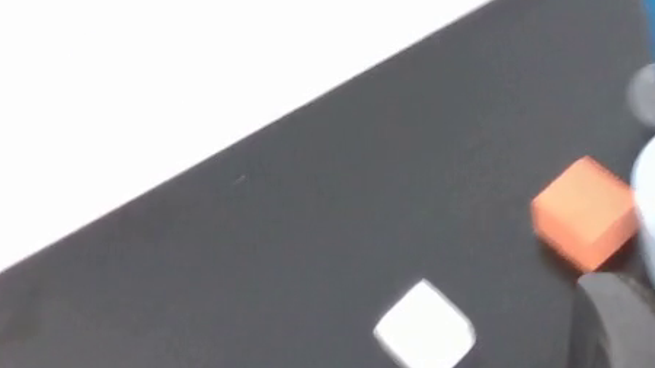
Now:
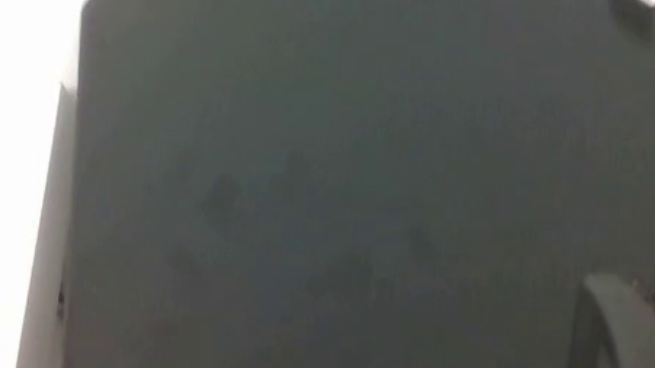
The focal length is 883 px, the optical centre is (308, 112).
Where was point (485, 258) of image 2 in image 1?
out of view
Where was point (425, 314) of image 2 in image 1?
out of view
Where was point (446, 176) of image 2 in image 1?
out of view
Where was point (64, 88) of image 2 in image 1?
out of view
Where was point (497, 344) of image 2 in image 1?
out of view
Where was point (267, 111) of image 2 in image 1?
out of view
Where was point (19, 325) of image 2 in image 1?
out of view
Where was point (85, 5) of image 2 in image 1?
out of view
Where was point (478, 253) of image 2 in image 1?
out of view
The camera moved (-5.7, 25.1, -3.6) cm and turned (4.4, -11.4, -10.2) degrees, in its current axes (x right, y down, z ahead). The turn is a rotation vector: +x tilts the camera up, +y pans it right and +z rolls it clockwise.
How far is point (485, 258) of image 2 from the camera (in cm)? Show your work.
Match in image 1: out of view, so can't triangulate
Depth ≈ 37.8 cm
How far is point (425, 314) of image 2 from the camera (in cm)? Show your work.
Match in image 1: out of view, so can't triangulate
Depth ≈ 36.5 cm
